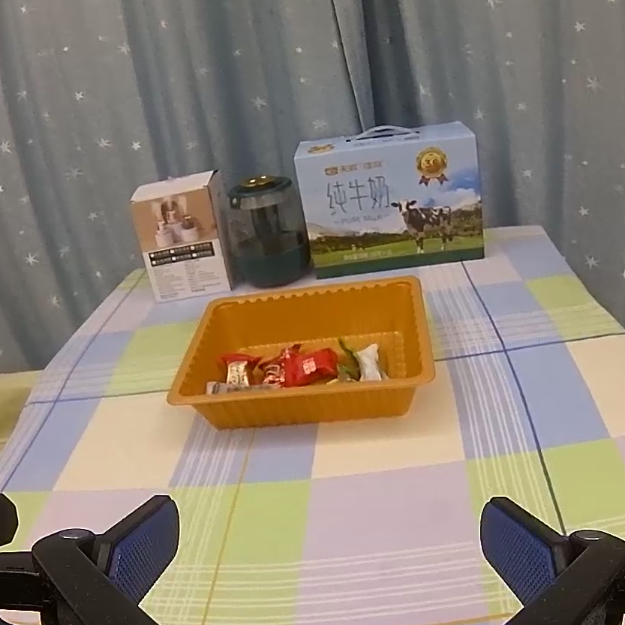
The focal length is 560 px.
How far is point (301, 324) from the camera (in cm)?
71.8
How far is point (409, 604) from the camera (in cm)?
39.4
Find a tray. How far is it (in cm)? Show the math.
Pixel: (256, 415)
Opposite edges: (178, 366), (430, 343)
Span in pixels = √((430 − 178)² + (366 − 343)²) = 253 px
Actual span ≈ 27.5 cm
Distance = focal length × actual span / span in pixels = 560 × 27.5 / 253 = 60.9 cm
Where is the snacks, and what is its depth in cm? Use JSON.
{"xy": [301, 366], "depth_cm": 64.3}
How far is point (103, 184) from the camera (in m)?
1.036
